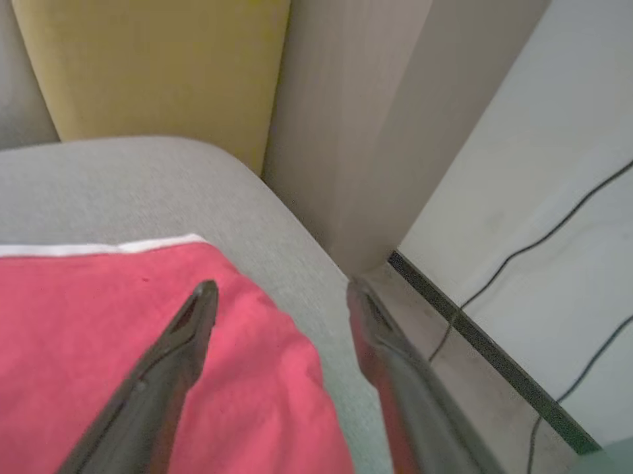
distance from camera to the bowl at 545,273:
No bowl visible
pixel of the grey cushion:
119,183
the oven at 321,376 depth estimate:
Not in the image
